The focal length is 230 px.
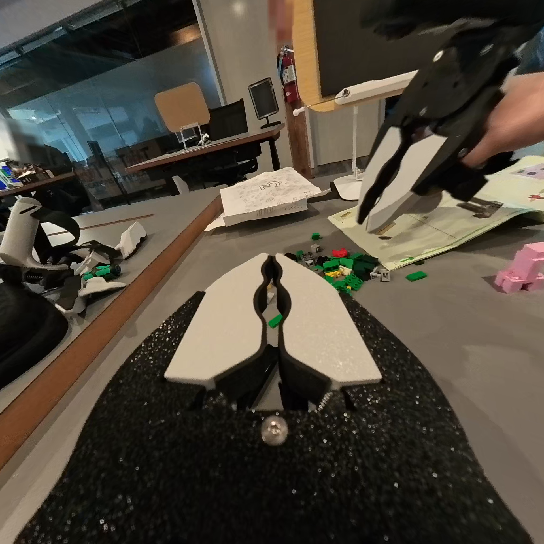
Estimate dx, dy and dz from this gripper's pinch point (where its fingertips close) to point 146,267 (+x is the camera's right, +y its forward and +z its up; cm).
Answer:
(-17.7, 17.8, -0.2)

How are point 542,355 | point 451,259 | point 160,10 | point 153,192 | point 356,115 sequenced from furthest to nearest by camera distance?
point 153,192
point 160,10
point 356,115
point 451,259
point 542,355

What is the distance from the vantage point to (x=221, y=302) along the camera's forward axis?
0.090 meters

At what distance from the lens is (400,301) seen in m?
0.213

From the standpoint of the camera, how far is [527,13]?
141 millimetres

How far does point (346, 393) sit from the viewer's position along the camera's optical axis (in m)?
0.061

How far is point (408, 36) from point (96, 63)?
15.813 feet

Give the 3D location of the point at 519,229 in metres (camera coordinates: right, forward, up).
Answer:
(0.279, 0.257, 0.048)

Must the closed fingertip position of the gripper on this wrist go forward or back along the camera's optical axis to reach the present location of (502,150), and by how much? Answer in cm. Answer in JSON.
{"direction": "forward", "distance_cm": 3.7}

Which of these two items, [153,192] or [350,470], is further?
[153,192]

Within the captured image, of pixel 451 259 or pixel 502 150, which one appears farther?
pixel 451 259

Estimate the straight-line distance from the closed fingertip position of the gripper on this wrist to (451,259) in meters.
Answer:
0.214

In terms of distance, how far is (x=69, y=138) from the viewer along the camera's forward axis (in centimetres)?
394.8

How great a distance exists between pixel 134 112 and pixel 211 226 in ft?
14.691

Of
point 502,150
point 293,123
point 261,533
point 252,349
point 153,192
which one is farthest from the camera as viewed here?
point 153,192

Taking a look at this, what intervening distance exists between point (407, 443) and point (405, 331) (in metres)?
0.161

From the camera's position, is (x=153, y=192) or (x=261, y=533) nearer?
(x=261, y=533)

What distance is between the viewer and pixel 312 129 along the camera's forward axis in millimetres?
3390

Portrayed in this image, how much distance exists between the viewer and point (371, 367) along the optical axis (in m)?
0.067

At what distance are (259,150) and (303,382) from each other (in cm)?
185.5

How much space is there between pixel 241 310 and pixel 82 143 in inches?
218.83

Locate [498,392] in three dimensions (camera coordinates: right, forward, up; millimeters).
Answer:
(138, 139, -74)

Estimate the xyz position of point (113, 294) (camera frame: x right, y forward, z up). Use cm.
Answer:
(-19.3, 27.7, -2.7)

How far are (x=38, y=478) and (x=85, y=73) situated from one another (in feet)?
16.944

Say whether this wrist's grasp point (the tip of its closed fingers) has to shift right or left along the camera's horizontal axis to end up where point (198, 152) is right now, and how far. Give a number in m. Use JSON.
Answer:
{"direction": "left", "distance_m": 0.527}

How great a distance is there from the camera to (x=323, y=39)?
14.61 inches

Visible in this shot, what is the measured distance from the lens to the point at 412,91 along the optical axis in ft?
0.651
